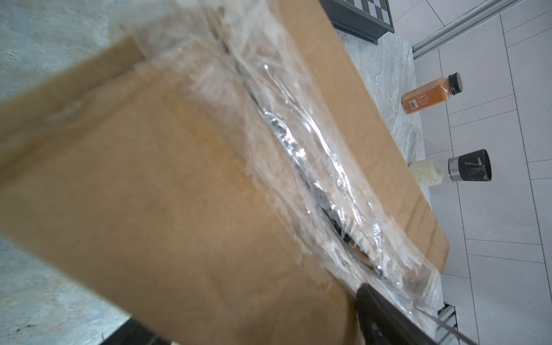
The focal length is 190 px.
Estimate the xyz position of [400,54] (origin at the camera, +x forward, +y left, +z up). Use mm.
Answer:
(543, -379, 343)

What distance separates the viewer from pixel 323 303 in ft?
0.276

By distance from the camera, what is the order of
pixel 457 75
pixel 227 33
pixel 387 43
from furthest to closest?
1. pixel 387 43
2. pixel 457 75
3. pixel 227 33

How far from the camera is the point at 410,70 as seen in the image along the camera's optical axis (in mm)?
570

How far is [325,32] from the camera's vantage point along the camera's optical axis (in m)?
0.092

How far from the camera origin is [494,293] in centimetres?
48.7

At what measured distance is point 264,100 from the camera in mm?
72

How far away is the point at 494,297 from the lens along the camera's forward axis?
48.6 centimetres

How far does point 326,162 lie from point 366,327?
0.069 m

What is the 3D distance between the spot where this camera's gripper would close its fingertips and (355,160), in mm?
77

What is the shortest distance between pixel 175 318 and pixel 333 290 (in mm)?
65

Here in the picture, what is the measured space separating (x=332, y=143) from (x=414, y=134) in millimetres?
599

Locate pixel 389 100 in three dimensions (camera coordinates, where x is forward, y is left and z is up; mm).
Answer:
(471, -300, 190)

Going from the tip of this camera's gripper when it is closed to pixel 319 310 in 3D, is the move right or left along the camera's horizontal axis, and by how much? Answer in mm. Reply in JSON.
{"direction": "right", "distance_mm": 24}

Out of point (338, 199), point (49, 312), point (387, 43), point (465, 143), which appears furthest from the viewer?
point (465, 143)

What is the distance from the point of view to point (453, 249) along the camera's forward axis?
0.554 metres

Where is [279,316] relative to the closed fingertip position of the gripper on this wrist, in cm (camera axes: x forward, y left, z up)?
(-1.8, -0.6, 0.2)

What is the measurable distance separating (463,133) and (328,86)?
0.704m

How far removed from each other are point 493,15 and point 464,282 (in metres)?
0.665

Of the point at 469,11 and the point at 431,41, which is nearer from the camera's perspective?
the point at 469,11

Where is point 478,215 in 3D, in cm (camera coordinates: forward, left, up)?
(51.7, -57.0, -7.9)

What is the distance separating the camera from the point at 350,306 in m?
0.089

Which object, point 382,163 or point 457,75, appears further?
point 457,75

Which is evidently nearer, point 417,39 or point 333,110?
point 333,110

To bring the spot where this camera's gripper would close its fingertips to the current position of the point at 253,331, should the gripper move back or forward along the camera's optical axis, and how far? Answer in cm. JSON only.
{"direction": "back", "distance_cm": 2.2}

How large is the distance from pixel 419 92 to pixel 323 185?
1.857 feet

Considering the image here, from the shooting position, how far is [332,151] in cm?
8.8
